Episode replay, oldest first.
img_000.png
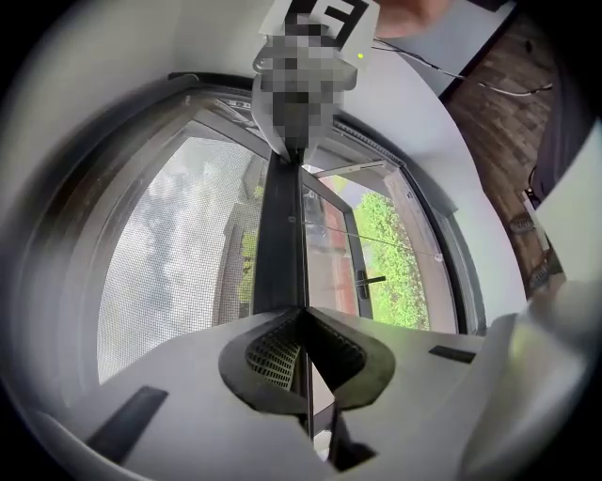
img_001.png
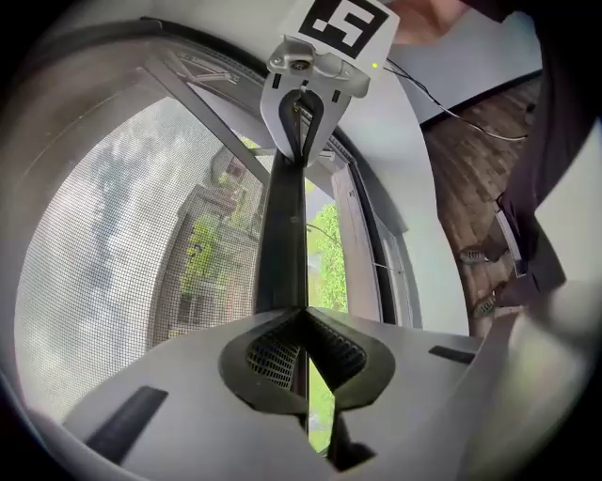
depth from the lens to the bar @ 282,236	126 millimeters
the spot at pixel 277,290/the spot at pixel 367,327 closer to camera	The spot at pixel 367,327
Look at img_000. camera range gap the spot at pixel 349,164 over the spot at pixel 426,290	142 millimeters
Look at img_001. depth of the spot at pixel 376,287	284 millimeters
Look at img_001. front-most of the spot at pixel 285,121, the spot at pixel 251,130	The spot at pixel 285,121
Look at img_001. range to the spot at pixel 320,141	142 millimeters
